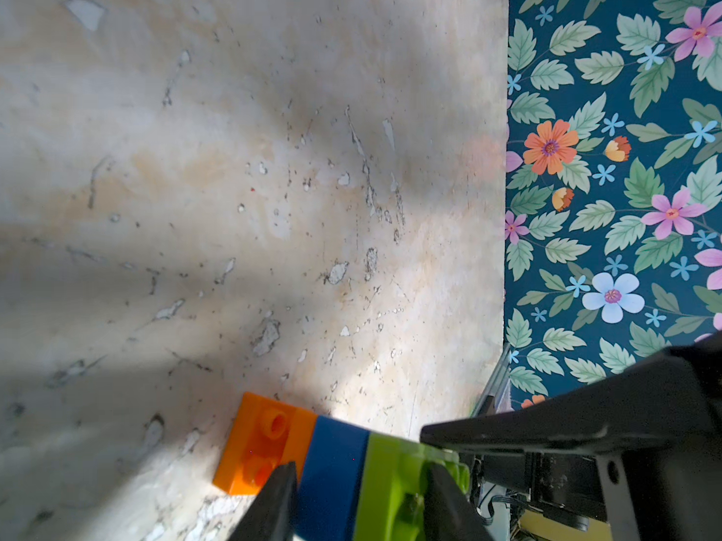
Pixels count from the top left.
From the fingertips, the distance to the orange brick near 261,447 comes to 39 millimetres.
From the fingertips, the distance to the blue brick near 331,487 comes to 10 millimetres.
